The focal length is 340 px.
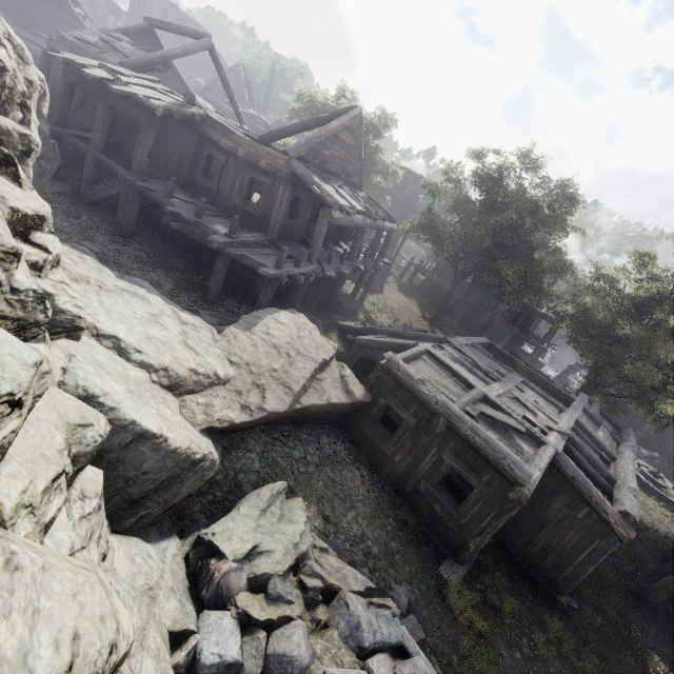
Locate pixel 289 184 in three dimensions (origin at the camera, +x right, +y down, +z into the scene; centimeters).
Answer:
(-187, -594, 1316)

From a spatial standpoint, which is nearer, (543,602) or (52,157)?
(543,602)

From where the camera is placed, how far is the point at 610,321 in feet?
54.1

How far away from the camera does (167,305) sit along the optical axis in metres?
8.62

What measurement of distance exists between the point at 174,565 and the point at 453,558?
6.68 meters

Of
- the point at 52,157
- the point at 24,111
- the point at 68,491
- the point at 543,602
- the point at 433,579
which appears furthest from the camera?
the point at 52,157

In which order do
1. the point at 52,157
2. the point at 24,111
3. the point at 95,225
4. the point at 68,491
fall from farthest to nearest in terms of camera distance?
the point at 95,225 → the point at 52,157 → the point at 24,111 → the point at 68,491

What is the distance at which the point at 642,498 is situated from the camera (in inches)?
741

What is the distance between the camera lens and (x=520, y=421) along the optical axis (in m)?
9.49

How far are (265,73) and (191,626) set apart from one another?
5471 cm

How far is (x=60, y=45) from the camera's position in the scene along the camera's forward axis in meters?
15.7

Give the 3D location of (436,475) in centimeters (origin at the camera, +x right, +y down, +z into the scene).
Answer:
(260, 361, 879)

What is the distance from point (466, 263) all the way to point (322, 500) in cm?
1917

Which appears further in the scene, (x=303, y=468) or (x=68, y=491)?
(x=303, y=468)

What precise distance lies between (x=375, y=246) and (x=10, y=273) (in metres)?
19.4

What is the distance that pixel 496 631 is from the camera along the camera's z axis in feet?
24.7

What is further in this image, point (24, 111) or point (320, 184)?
point (320, 184)

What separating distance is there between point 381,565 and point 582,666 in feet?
18.0

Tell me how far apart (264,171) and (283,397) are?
9.71 m

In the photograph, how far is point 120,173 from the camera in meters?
12.5

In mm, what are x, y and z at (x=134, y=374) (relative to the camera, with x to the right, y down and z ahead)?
(-3447, 636, 5730)

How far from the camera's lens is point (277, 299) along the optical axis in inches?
634

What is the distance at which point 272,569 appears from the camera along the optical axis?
534cm
